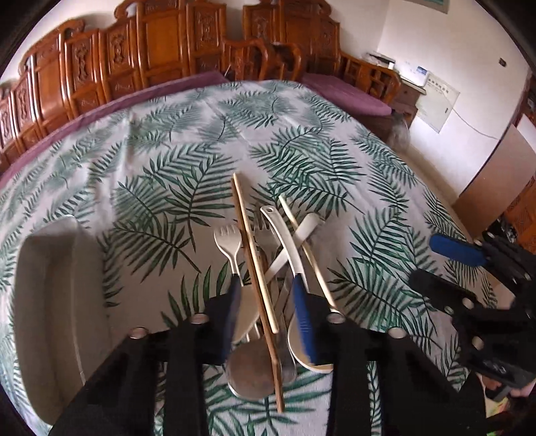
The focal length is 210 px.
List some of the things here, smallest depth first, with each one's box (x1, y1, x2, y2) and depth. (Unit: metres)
light wooden chopstick: [231, 173, 285, 413]; 0.141 m
metal spoon: [274, 278, 297, 385]; 0.142 m
white plastic fork: [214, 225, 242, 275]; 0.184 m
light wooden chopstick: [278, 195, 339, 311]; 0.187 m
metal fork: [253, 205, 280, 301]; 0.192 m
purple seat cushion: [302, 73, 392, 117]; 0.767 m
purple seat cushion: [0, 71, 229, 188]; 0.773 m

